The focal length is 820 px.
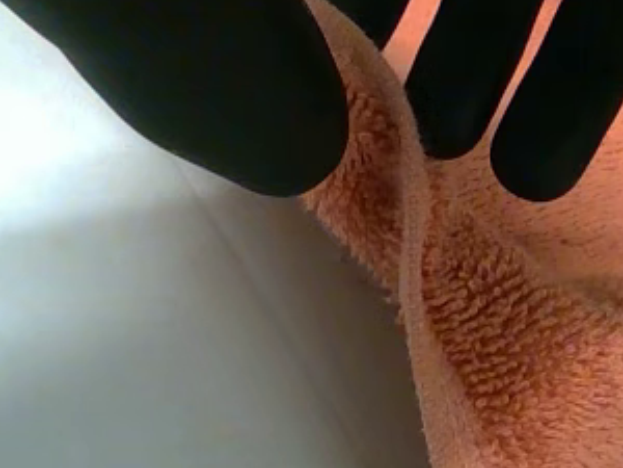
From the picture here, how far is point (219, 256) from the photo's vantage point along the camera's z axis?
15.4 cm

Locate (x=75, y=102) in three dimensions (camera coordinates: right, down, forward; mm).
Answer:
(-44, -25, 162)

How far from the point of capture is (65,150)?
0.508 feet

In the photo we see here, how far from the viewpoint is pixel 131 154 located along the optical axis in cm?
16.0

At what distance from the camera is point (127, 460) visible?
0.420 ft

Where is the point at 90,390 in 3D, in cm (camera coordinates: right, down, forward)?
(-3.3, 2.4, 13.2)

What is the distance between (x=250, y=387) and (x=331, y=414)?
0.015 m

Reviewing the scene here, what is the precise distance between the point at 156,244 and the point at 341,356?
0.039 m

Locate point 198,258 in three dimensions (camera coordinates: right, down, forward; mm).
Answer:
(-20, 4, 152)

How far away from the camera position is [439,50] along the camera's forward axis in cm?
13.3

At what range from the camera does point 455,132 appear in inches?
5.30

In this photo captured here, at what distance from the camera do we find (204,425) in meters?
0.135

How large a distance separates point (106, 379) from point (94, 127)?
0.051m

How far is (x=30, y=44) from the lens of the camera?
165 mm

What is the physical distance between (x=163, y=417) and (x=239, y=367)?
16 millimetres

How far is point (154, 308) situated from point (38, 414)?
2.5 cm

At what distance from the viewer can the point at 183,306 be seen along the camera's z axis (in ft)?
0.479
